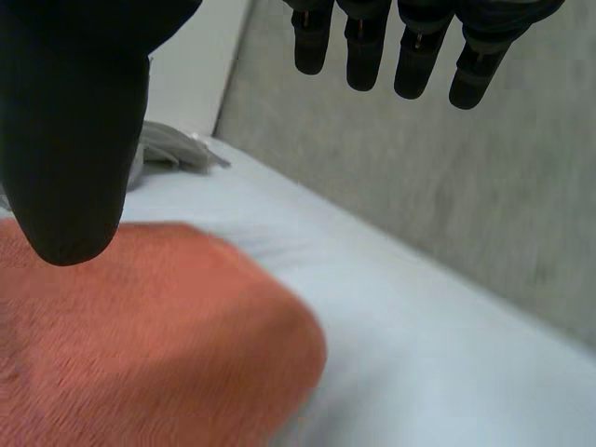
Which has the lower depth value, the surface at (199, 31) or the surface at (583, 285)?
The surface at (583, 285) is nearer the lens.
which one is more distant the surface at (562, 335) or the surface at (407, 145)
The surface at (407, 145) lies farther out.
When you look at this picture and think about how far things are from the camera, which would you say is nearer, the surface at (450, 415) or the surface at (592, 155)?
The surface at (450, 415), it seems.
